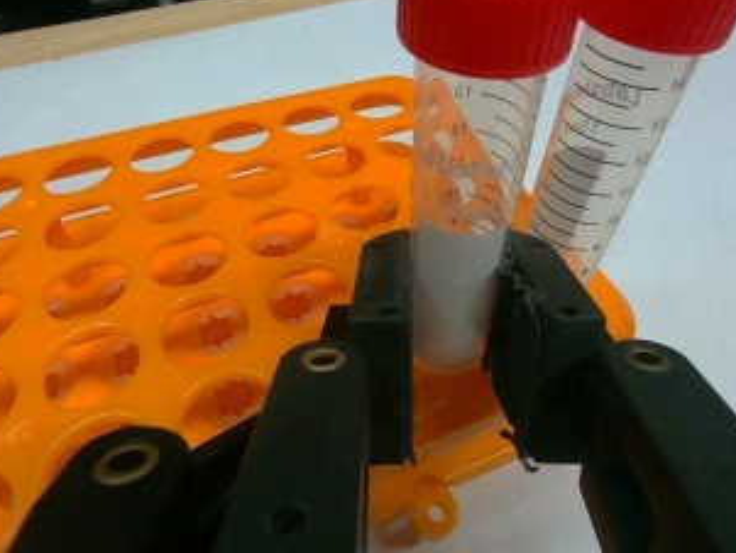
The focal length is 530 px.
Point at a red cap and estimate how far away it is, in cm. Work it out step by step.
Position in the image: (487, 18)
Edges: (397, 22), (575, 22)
Span in the image = 575 - 397 = 178 px
Actual span ≈ 1.7 cm
Distance = focal length × actual span / span in the image = 530 × 1.7 / 178 = 5.1 cm
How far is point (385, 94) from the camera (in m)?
0.178
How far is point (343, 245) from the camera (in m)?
0.131
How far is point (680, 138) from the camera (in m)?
0.246
